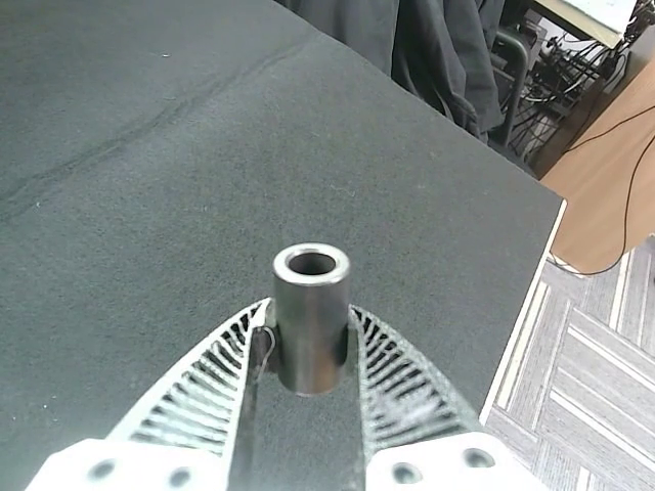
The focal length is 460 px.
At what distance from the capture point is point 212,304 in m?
0.278

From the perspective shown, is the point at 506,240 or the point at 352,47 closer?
the point at 506,240

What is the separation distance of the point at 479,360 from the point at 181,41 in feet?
1.180

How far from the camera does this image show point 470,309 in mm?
333

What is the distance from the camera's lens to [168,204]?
30.9cm

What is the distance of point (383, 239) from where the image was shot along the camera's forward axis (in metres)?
0.347

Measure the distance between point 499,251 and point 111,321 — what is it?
28.8 cm

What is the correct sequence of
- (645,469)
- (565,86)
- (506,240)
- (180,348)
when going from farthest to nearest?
(565,86) → (645,469) → (506,240) → (180,348)

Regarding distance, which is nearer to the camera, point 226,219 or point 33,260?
point 33,260

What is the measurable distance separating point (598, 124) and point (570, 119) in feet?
0.810

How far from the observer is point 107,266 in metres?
0.272

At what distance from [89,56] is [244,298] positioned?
0.783ft

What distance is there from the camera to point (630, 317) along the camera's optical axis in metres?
1.400

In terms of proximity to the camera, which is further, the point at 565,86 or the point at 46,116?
the point at 565,86

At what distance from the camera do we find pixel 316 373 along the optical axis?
0.125m

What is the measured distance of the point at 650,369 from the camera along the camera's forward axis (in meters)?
1.299

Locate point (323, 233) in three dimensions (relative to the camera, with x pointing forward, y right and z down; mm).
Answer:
(334, 1, -4)

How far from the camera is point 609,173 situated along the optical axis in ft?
3.997

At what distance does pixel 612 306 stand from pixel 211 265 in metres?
1.467

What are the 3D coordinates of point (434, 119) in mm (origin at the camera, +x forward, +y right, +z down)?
(460, 110, -119)

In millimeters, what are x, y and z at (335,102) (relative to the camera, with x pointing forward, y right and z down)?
(429, 11, -126)

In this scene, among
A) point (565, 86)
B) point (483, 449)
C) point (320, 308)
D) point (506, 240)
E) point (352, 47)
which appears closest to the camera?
point (483, 449)

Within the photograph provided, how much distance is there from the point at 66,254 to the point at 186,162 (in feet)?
0.344
